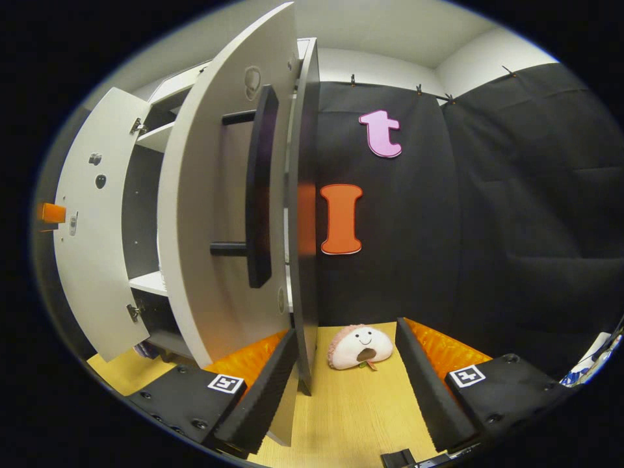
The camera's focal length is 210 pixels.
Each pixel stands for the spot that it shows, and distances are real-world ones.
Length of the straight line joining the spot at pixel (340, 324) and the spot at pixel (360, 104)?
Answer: 122.3 centimetres.
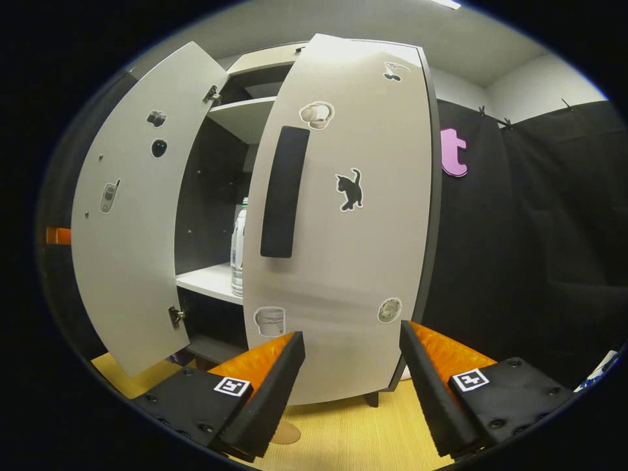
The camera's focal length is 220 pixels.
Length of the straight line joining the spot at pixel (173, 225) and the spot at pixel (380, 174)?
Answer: 42.3 centimetres.
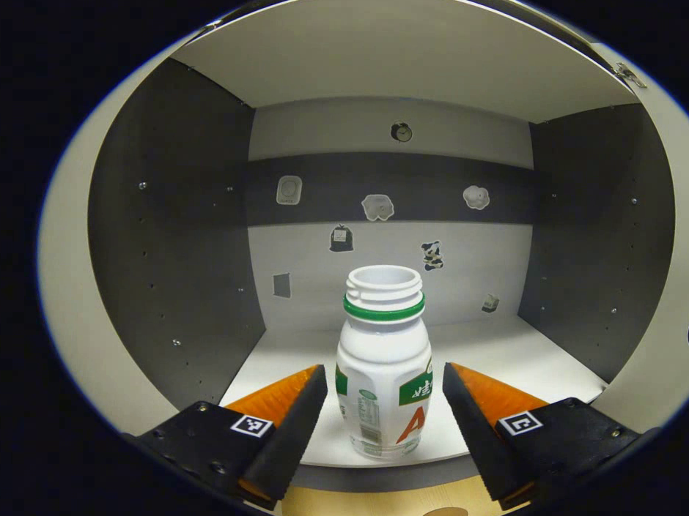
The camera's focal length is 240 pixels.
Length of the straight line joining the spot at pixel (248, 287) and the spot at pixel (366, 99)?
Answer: 37.8 centimetres.
